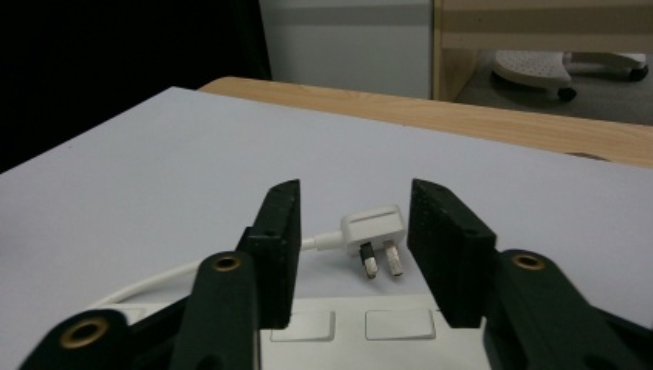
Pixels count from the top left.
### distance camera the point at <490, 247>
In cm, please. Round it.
about 7 centimetres

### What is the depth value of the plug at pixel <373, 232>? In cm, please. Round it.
about 19 centimetres

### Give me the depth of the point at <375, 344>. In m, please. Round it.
about 0.14 metres

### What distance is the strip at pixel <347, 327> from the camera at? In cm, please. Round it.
about 15 centimetres

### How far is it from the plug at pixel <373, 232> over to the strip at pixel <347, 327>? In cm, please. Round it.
about 5 centimetres

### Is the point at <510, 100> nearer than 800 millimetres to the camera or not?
no

